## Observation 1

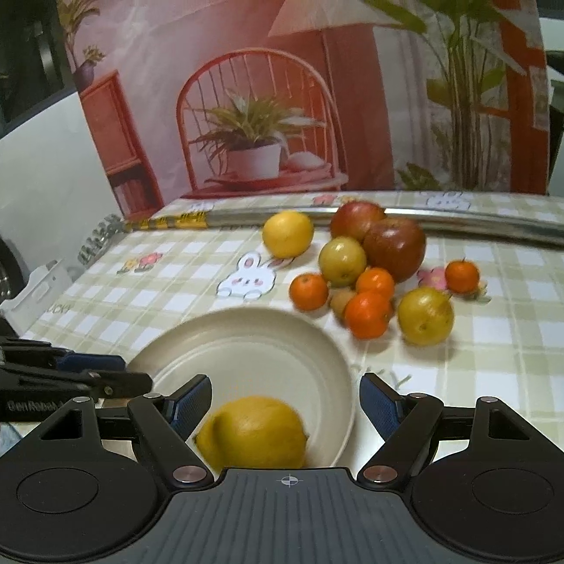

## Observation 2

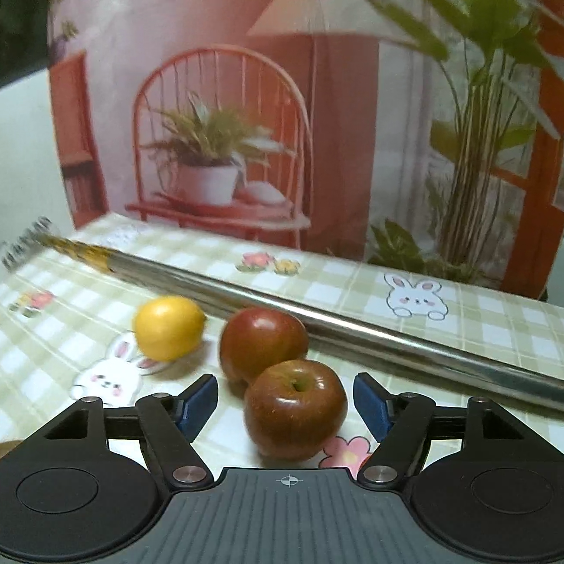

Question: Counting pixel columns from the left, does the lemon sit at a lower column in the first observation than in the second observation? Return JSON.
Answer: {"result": "no"}

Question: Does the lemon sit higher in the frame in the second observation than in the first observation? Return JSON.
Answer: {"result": "no"}

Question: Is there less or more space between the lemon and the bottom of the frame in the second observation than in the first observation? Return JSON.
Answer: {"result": "less"}

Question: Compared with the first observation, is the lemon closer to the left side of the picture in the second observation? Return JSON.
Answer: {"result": "yes"}

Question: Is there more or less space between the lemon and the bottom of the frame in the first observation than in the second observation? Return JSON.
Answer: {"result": "more"}

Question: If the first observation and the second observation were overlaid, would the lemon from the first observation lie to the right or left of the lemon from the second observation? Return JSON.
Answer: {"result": "right"}

